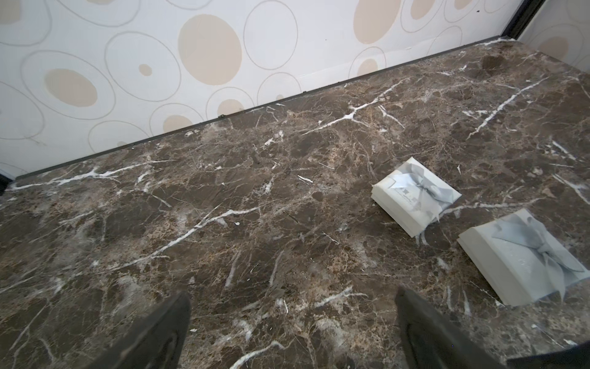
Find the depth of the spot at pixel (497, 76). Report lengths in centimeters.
Looks like 43.7 centimetres.

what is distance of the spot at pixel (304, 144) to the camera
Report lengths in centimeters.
Roughly 36.5 centimetres from the viewpoint.

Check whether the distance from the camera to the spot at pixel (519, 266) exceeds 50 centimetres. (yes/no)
No.

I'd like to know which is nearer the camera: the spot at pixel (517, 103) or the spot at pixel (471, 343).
The spot at pixel (471, 343), by the look of it.

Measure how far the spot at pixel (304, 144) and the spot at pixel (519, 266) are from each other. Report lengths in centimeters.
It comes to 29.6 centimetres.

